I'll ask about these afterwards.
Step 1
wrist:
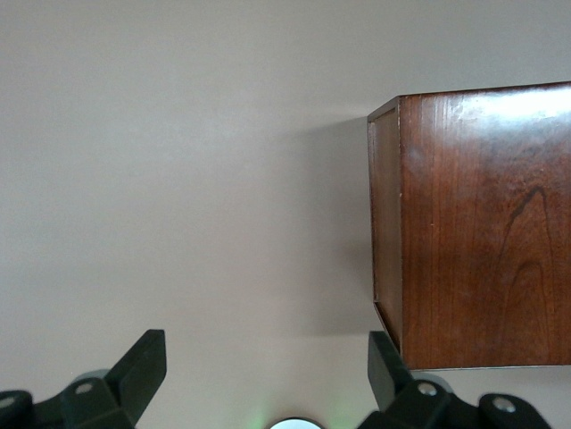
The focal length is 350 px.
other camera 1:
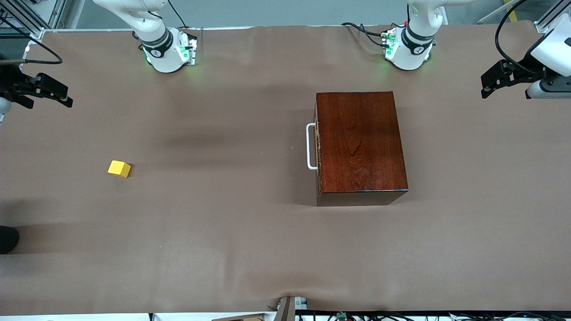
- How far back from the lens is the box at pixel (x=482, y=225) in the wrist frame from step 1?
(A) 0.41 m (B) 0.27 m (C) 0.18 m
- A
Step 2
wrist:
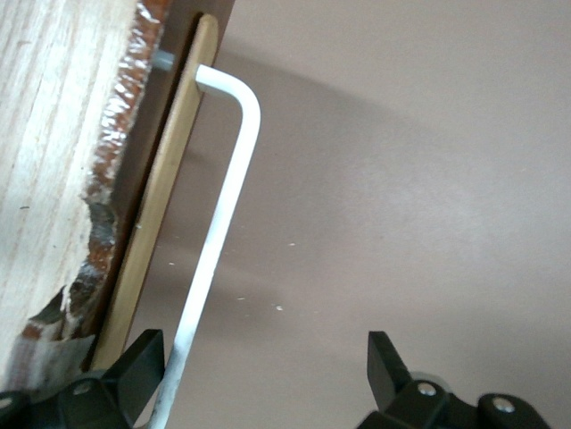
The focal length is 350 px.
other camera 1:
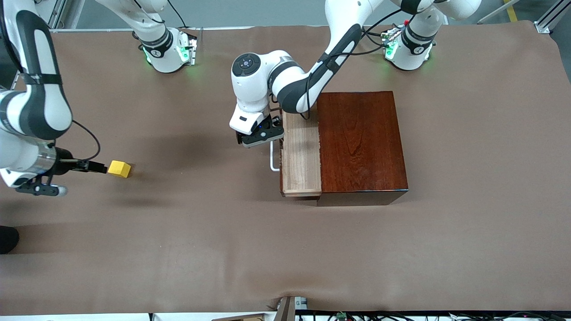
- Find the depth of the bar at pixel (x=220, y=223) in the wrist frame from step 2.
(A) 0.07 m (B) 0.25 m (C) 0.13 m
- C
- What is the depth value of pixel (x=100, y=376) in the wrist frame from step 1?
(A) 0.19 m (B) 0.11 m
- B
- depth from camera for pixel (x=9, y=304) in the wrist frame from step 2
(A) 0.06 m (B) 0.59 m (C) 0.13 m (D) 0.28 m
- C
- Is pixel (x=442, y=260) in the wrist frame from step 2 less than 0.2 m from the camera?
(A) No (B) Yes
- A
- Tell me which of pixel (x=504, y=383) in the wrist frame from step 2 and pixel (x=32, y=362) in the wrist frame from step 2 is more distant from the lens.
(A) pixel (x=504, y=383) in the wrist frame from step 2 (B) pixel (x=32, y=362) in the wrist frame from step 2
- A
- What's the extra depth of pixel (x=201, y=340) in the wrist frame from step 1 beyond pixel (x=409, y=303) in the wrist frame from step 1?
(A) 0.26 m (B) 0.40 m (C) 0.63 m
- A
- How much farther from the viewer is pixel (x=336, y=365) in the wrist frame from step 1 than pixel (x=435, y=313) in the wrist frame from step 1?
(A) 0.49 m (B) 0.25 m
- B
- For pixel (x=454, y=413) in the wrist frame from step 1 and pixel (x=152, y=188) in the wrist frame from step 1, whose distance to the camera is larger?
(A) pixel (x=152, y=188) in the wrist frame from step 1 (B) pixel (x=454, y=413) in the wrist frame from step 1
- A
